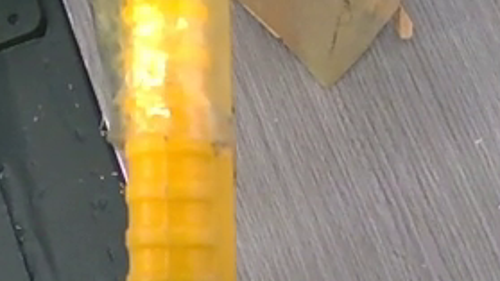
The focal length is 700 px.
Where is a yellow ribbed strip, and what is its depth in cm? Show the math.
Pixel: (169, 61)
Opposite edges: (125, 190), (234, 186)
Span in the image = sqrt((234 - 125)^2 + (190 - 186)^2) = 109 px
Real span ≈ 1.1 cm
Depth = focal length * real span / span in the image = 700 * 1.1 / 109 = 7.1 cm
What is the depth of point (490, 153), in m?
0.35
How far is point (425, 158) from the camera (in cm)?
35.3
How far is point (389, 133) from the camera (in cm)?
35.6
